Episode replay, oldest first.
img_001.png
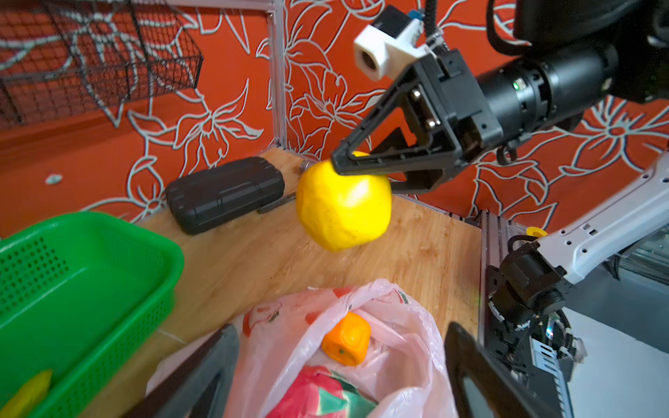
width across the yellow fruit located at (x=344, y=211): 0.08 meters
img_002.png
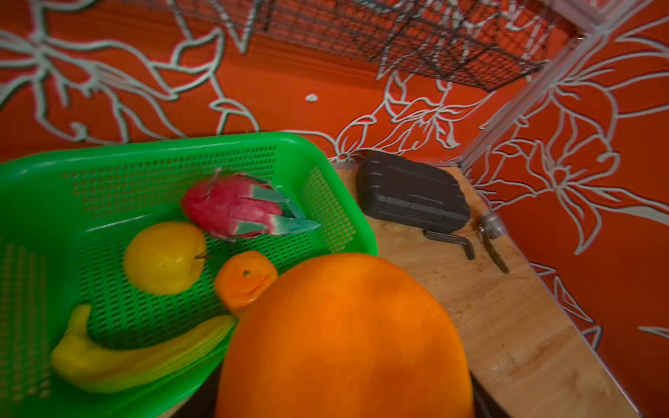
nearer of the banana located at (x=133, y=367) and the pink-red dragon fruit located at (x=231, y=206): the banana
